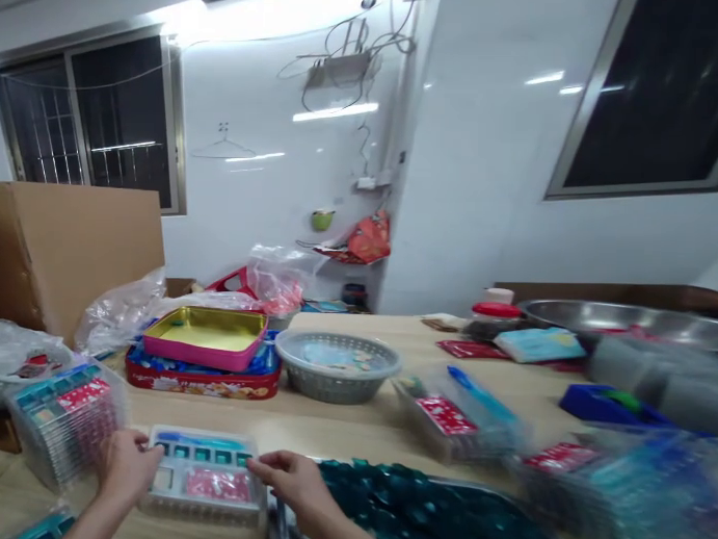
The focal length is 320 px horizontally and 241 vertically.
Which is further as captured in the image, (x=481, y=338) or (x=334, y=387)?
(x=481, y=338)

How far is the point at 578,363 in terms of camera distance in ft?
4.14

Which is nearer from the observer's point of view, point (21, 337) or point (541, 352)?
point (21, 337)

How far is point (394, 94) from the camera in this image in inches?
77.06

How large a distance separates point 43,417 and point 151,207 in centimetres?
92.6

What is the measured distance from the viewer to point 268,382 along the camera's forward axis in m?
0.69

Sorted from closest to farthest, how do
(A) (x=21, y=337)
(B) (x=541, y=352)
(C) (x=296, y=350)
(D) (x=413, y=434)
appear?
(A) (x=21, y=337)
(D) (x=413, y=434)
(C) (x=296, y=350)
(B) (x=541, y=352)

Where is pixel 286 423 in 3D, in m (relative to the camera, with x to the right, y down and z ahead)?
(-0.103, 0.379, 0.629)

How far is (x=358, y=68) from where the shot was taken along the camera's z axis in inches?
74.10

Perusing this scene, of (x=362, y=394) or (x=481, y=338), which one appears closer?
(x=362, y=394)

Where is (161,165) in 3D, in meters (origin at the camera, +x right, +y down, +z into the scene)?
(-1.153, -0.976, 1.997)

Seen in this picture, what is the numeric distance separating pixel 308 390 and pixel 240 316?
25.5 cm

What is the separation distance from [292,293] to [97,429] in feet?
2.36

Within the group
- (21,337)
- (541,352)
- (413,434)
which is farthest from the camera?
(541,352)

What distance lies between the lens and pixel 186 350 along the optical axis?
61.8 cm

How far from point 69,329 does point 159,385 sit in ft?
0.91

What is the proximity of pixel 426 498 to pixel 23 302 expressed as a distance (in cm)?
78.1

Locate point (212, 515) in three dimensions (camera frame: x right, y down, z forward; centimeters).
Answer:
(-14.8, 41.4, 36.9)

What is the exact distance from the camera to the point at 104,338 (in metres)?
0.61

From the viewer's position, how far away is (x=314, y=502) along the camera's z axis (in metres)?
0.35

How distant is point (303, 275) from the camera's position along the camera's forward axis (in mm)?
1104

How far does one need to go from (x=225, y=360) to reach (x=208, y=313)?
28.0 centimetres

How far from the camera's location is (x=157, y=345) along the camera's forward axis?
2.022ft
